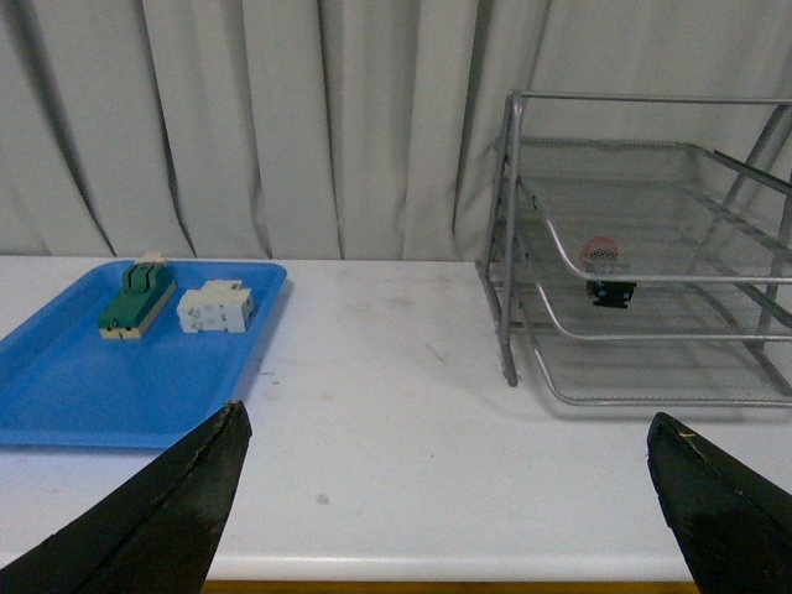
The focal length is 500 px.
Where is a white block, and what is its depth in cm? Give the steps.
Pixel: (217, 309)
Opposite edges: (177, 306), (254, 306)
Size in pixels = 254 - 177 = 77 px
Actual size: about 8.5 cm
Depth = focal length * actual size / size in pixels = 500 * 8.5 / 77 = 55.2 cm
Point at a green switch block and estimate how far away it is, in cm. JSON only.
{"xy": [136, 297], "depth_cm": 59.0}
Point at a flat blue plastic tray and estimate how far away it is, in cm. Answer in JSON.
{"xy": [111, 371], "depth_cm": 51.6}
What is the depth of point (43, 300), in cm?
63.1
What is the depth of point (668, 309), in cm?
63.7
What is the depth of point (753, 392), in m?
0.509
